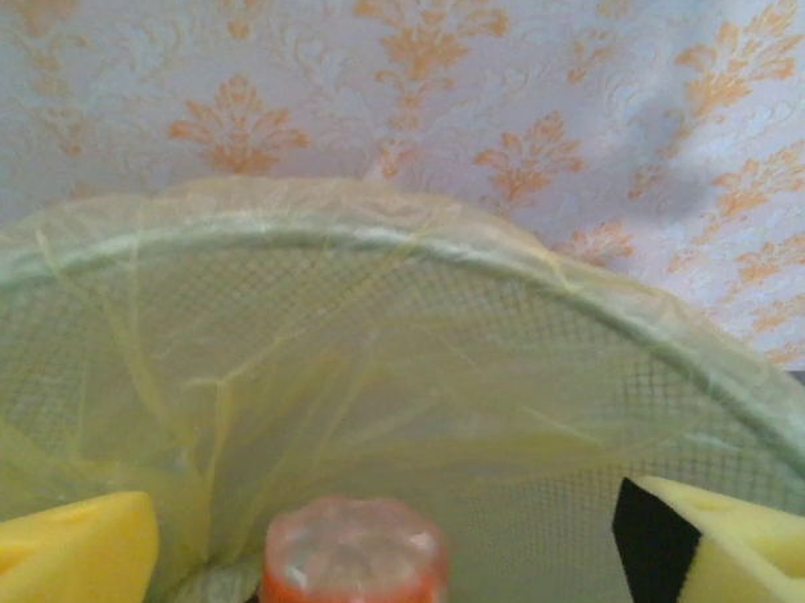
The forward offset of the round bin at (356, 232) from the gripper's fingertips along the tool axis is 5.5 cm.
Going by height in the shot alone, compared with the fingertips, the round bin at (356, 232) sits higher.
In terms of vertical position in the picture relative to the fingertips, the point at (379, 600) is further down.
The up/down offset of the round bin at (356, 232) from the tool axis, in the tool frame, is 3.4 cm up.
